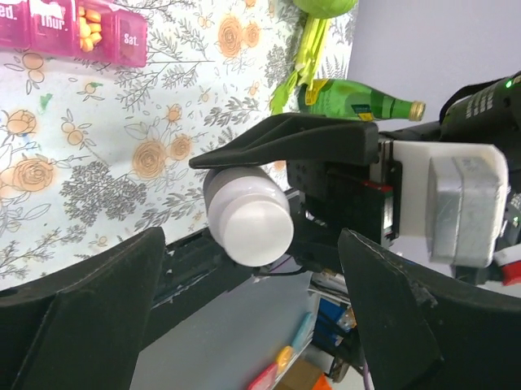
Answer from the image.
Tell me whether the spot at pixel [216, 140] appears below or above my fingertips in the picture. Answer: above
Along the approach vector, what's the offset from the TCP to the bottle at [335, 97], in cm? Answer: 35.1
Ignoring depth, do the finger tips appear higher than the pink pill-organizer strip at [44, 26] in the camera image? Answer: no
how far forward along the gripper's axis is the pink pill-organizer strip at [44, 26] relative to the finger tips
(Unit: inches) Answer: 5.2
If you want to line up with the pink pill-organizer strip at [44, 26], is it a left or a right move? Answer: left
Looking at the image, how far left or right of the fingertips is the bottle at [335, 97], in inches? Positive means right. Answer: 4.9
